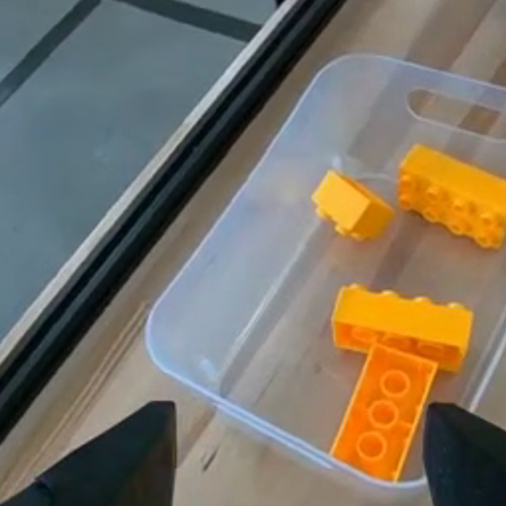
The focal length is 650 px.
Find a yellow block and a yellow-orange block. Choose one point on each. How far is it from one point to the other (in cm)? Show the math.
Yellow block: pixel (352, 207), depth ≈ 34.3 cm
Yellow-orange block: pixel (457, 195), depth ≈ 33.9 cm
Offset across the image ≈ 5.5 cm
Depth offset = 34.3 - 33.9 = 0.4 cm
Total distance = √(offset across the image² + depth offset²) = √(5.5² + 0.4²) = 5.5 cm
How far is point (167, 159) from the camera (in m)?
0.411
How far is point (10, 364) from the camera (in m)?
0.365
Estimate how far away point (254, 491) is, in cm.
31.9
